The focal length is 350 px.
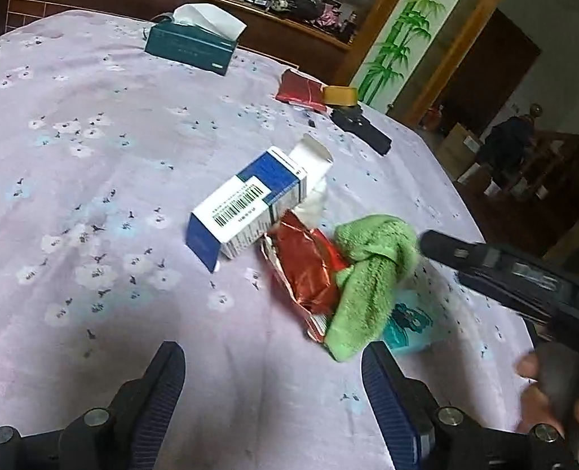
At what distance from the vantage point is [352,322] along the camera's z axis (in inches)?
9.27

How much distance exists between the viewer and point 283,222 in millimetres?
231

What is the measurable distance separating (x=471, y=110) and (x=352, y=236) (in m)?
4.98

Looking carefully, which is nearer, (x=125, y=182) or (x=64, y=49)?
(x=125, y=182)

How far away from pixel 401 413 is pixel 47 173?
0.29 metres

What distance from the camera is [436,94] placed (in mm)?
919

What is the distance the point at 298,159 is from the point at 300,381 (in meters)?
0.16

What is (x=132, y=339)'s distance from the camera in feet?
0.59

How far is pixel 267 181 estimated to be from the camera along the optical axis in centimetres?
23.3

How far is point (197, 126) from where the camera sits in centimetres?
37.4

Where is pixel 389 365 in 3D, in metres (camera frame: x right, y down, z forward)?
(0.030, 0.038, 0.094)

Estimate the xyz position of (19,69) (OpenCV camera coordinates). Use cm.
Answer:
(-34.6, -22.6, 31.1)

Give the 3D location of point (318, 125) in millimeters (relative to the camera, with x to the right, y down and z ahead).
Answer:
(46, -171, 523)

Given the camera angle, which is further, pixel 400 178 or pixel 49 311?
pixel 400 178

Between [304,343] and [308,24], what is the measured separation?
87.7 centimetres

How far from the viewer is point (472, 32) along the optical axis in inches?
30.34

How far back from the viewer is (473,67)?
382.2 cm

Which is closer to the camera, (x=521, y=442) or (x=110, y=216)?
(x=521, y=442)

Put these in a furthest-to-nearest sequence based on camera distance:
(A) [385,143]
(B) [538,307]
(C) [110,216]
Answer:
(A) [385,143], (C) [110,216], (B) [538,307]

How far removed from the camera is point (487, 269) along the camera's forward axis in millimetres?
166

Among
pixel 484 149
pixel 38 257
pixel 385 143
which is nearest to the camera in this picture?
pixel 38 257

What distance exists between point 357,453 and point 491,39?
16.782 feet

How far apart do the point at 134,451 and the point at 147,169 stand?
0.26m
